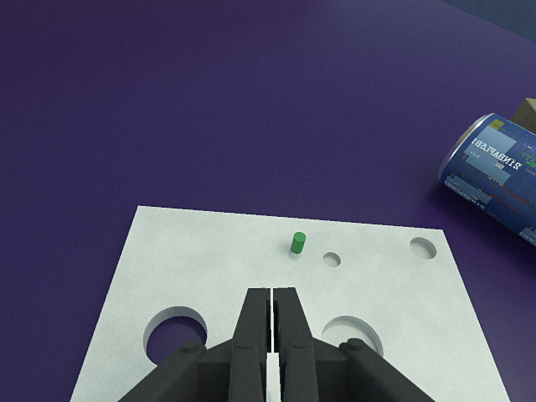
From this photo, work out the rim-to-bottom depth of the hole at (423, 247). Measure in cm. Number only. 0.7
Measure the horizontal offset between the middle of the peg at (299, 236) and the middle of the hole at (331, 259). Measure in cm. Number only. 2.4
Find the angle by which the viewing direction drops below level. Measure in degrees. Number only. 47
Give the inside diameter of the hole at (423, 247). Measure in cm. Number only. 1.8
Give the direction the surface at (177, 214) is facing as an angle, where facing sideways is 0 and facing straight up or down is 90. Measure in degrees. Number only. 90
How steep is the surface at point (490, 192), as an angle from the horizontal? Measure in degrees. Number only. 90
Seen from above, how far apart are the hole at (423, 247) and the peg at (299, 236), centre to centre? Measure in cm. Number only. 8.9
